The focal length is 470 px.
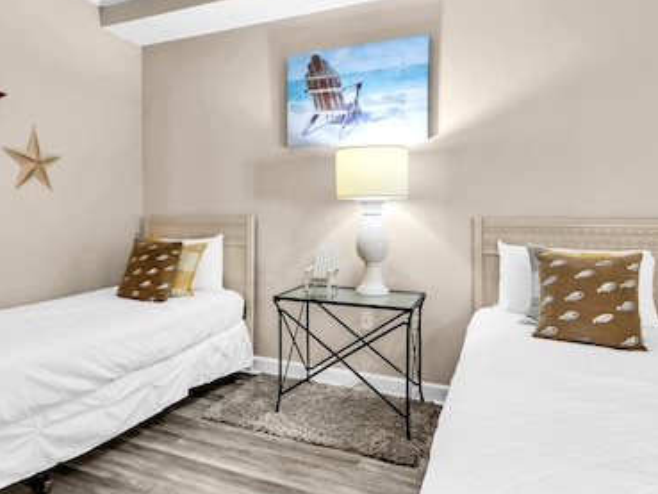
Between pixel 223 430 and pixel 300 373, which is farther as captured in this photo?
pixel 300 373

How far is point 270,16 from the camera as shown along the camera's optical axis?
10.2 ft

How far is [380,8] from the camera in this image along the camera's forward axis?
2.93 meters

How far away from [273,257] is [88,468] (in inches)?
66.0

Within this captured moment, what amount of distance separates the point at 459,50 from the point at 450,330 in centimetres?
166

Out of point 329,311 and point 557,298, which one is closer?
point 557,298

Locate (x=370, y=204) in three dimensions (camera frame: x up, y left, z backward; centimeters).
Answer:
(26, -23, -283)

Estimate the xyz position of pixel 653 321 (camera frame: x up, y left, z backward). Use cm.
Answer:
(-34, -149, -240)

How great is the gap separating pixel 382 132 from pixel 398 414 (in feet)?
5.46

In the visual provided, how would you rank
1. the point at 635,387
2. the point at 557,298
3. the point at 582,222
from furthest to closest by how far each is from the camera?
the point at 582,222
the point at 557,298
the point at 635,387

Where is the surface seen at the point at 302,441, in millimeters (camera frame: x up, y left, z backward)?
(-963, 148, -2406)

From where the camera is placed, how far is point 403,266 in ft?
9.93

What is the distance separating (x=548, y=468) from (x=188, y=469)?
1578 mm

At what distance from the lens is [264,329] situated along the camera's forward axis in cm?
334

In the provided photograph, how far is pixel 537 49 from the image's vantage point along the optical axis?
2.69 metres

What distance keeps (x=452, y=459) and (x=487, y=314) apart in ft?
4.94

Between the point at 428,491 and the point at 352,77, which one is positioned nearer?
the point at 428,491

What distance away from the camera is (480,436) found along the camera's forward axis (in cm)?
125

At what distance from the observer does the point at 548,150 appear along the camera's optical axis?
2.71 metres

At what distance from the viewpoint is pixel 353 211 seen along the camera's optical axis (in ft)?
10.1

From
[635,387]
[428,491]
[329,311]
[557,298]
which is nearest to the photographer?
[428,491]

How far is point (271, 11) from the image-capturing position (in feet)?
9.94

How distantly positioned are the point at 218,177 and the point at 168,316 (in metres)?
1.25
